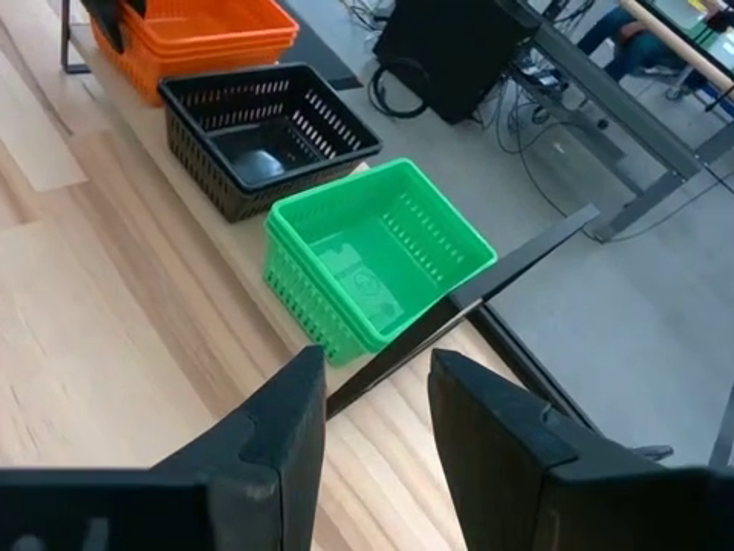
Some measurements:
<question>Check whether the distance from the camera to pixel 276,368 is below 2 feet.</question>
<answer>Yes</answer>
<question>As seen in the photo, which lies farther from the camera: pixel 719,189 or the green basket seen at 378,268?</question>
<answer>Pixel 719,189</answer>
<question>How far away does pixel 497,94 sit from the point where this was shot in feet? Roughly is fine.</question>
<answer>10 feet</answer>
